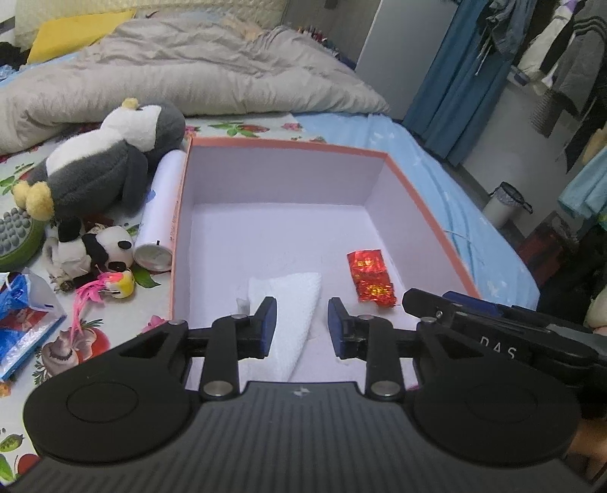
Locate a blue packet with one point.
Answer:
[23,322]

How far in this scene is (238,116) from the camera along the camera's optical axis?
0.616m

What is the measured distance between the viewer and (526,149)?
1491 millimetres

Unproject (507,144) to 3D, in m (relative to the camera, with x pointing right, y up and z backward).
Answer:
(1.531, 0.708, -1.625)

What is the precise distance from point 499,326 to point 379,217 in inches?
14.13

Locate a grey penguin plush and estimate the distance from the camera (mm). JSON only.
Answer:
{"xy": [103, 166], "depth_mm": 294}

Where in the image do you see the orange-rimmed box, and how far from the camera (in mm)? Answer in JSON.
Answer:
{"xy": [288, 145], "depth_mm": 387}

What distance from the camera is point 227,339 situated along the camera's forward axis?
0.083 metres

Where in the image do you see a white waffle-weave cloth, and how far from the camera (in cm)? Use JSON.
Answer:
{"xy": [292, 315], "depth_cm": 30.8}

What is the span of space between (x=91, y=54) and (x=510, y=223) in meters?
2.616

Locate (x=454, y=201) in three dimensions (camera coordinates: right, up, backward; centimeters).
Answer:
(36.6, 9.1, -61.4)

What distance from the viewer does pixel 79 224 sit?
0.895ft

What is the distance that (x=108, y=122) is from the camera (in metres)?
0.346

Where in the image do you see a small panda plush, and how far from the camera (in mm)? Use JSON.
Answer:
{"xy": [95, 250], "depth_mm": 270}

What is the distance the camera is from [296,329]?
0.980 feet

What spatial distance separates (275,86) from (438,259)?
56.7 centimetres

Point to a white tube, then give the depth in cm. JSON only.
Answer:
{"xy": [159, 212], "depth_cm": 32.7}

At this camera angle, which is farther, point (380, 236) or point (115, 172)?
point (380, 236)

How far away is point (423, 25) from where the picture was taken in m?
1.456

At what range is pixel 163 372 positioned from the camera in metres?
0.059

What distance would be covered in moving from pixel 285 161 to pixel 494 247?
52.0 cm

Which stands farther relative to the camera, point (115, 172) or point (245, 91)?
point (245, 91)

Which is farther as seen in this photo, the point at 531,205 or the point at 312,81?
the point at 531,205
